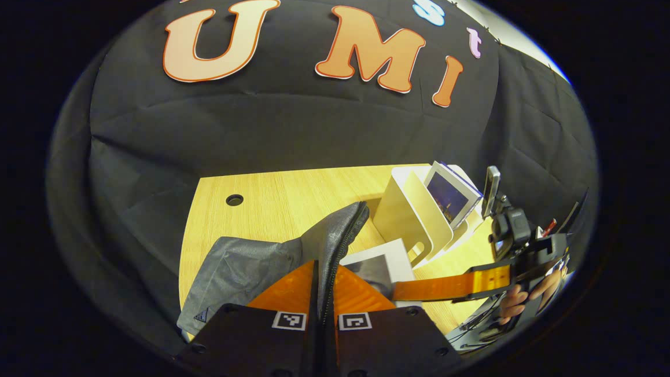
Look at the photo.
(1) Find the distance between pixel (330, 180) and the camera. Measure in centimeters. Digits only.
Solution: 68.7
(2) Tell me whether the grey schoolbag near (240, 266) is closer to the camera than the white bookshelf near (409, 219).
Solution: Yes
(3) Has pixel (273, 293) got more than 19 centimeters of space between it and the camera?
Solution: No
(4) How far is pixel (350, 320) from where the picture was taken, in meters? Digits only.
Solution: 0.061
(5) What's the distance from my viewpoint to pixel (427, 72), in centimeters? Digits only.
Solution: 52.3
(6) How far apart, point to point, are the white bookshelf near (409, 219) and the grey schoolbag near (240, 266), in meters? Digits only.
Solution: 0.381
